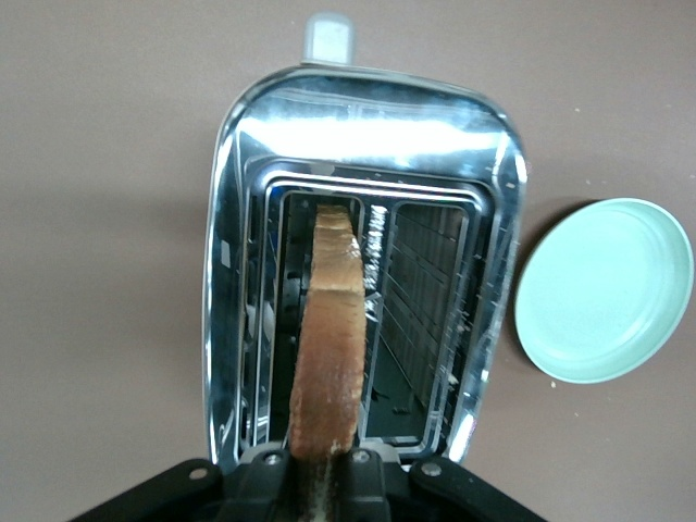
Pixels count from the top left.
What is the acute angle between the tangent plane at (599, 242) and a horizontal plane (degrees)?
6

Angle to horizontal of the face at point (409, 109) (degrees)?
6

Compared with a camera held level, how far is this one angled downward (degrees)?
72

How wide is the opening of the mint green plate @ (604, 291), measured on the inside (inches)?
7.3

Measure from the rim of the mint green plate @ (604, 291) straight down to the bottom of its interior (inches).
0.8

